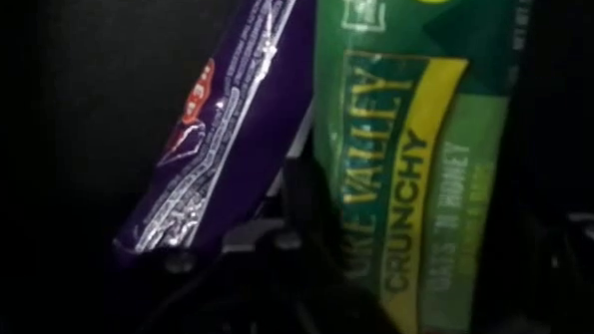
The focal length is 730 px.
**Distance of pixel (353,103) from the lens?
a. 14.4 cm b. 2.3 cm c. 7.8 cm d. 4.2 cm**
a

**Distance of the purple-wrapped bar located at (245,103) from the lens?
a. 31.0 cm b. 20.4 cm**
b

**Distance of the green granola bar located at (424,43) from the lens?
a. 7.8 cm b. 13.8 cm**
b

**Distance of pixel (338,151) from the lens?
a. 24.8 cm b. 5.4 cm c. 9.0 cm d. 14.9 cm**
d

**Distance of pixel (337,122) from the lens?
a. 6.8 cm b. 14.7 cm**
b

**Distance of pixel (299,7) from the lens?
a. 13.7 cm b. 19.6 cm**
b

